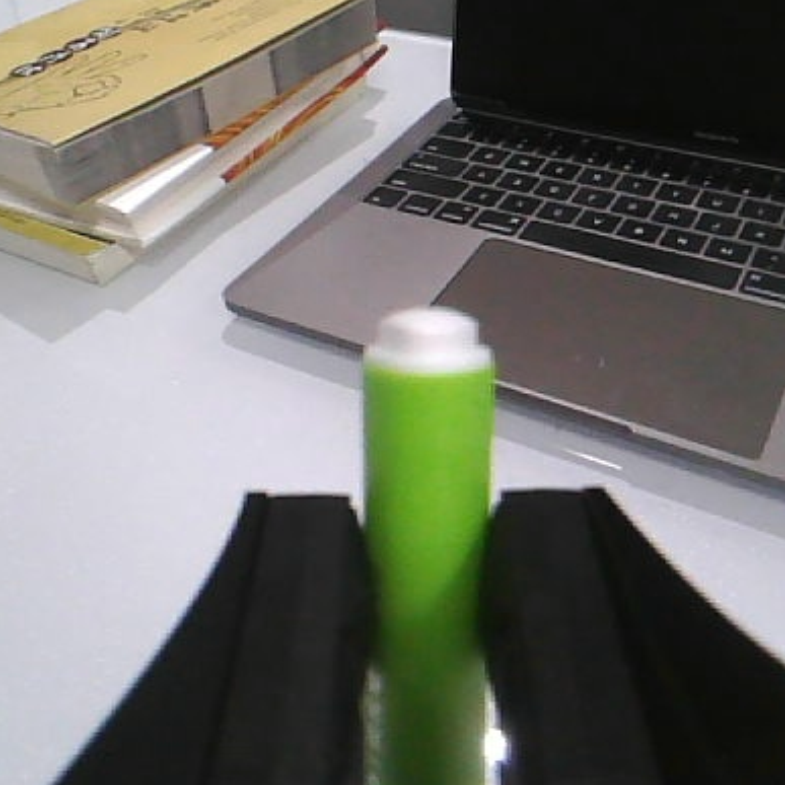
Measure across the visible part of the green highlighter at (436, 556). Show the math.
True span ≈ 1.2 cm
Endpoints: (370, 556), (481, 556)
Apparent span = 481 - 370 = 111 px
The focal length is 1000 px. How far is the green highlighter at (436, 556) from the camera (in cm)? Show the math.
Depth = focal length · true span / apparent span = 1000 · 1.2 / 111 = 10.8 cm
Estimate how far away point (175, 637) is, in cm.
8.5
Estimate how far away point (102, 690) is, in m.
0.283
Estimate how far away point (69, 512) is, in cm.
33.7
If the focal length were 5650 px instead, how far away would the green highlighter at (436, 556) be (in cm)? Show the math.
Depth = focal length · true span / apparent span = 5650 · 1.2 / 111 = 61.1 cm
